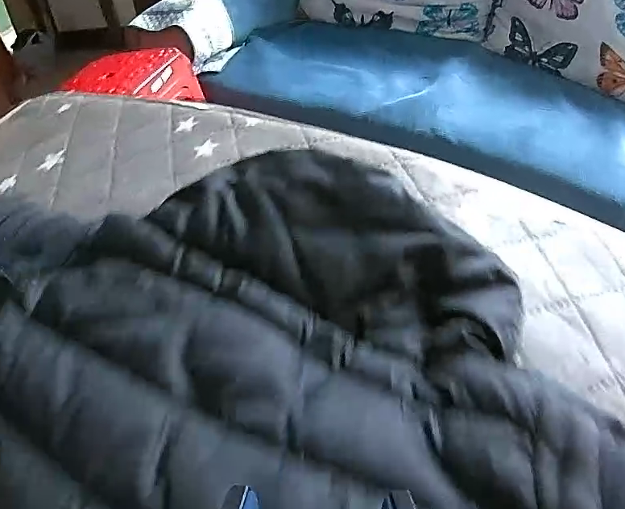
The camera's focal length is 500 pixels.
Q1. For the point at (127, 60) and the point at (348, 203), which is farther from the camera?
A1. The point at (127, 60)

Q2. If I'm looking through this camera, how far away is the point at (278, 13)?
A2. 1260 millimeters

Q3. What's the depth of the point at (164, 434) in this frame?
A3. 146 millimeters

